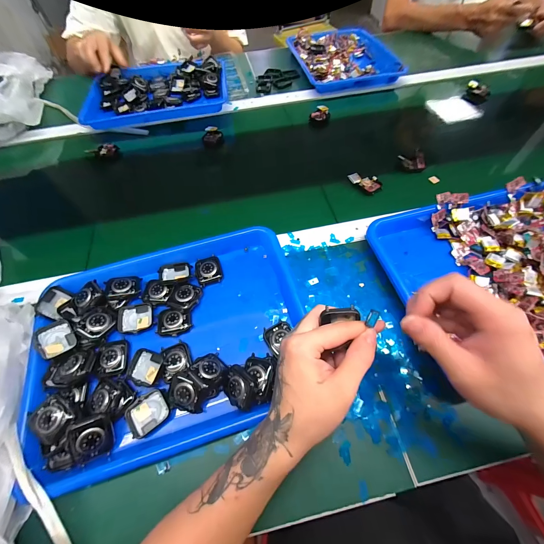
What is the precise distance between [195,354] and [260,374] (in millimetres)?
89

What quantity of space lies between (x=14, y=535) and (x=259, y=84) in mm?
863

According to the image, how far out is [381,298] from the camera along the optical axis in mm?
352

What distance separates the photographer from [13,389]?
0.28 m

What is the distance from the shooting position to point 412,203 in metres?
0.51

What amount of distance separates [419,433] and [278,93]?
2.448 feet

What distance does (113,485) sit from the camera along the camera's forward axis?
0.28 meters

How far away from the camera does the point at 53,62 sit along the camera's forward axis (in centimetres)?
187.5

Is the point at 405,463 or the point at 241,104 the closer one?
the point at 405,463

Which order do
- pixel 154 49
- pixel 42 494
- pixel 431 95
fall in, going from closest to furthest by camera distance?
1. pixel 42 494
2. pixel 154 49
3. pixel 431 95

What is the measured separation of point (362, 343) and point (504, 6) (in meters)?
0.98

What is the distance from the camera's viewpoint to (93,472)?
26.2 cm

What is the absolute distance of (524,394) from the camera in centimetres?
17.4

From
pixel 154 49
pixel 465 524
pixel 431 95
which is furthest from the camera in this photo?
pixel 431 95

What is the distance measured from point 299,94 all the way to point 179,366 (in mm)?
663

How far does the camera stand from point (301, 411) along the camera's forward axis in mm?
199

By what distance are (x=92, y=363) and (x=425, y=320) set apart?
35.6 cm

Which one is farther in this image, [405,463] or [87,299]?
[87,299]

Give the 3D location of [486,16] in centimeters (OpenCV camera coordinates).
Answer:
(56.5, -67.4, 67.0)

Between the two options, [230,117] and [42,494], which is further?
[230,117]

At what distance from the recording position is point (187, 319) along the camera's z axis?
1.103 ft

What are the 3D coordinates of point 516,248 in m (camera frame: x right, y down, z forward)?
(0.339, -0.033, 0.352)

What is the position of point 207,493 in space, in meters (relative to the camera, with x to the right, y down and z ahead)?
(-0.053, 0.180, 0.207)
